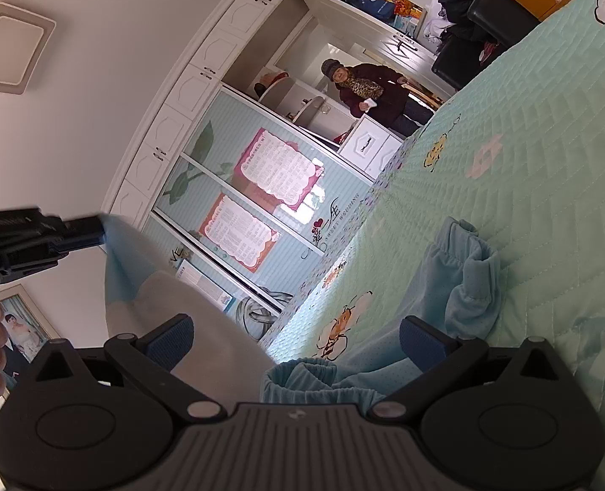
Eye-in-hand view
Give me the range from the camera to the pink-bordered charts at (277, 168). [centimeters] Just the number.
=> 253
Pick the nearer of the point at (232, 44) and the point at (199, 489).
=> point at (199, 489)
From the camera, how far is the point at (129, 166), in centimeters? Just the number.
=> 270
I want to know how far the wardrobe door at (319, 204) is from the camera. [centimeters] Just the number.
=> 253
